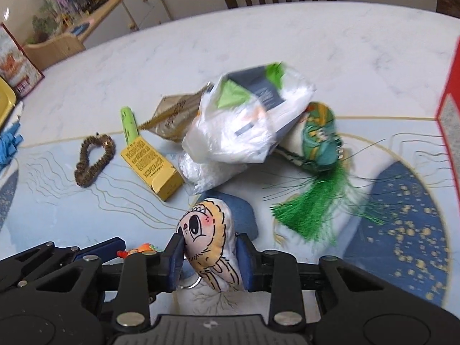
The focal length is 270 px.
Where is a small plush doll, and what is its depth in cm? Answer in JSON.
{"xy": [207, 227], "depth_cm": 13.3}
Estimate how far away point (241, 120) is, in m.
0.197
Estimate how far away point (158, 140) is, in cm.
32.2
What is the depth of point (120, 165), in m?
0.322
